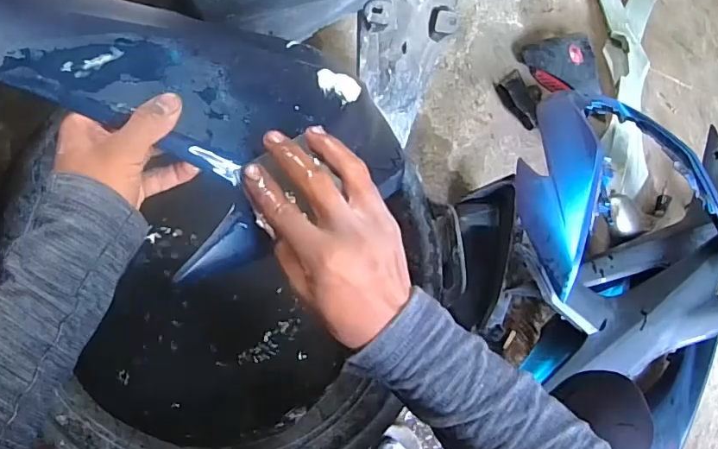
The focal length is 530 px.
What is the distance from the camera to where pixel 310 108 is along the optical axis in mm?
409

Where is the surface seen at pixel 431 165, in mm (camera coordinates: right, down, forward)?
(128, -97, 916)

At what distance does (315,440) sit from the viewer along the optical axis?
0.524 m

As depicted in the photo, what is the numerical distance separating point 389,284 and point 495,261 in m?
0.563

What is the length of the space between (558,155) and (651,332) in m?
0.339

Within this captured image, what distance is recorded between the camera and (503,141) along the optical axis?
0.991 metres

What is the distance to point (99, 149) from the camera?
28.1cm

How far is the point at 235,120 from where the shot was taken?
0.357 metres

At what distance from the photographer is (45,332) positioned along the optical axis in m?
0.251

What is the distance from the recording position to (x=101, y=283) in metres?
0.289

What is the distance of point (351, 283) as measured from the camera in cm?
32.8

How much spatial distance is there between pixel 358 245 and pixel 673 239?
926mm

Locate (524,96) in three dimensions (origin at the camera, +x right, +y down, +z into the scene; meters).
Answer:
(0.346, -0.239, 1.022)

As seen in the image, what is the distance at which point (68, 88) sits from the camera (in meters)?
0.285

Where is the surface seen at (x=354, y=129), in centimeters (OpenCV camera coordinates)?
(-0.3, -8.1, 45.9)
